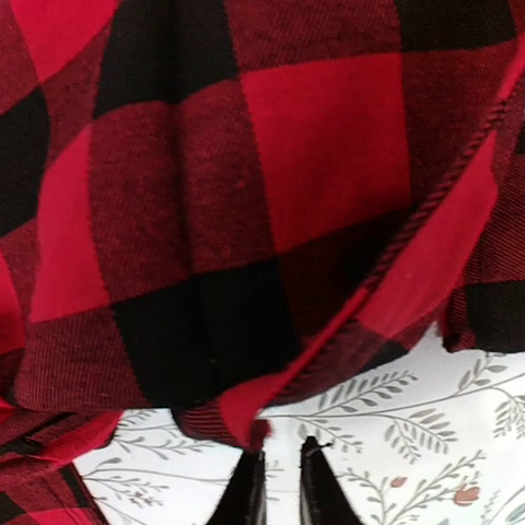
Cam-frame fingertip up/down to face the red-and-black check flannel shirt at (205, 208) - Up.
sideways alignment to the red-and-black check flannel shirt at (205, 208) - Left: 0.015 meters.
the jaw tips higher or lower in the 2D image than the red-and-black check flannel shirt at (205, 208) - Lower.
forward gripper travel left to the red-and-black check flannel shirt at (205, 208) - 0.007 meters.
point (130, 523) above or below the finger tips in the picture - Below.
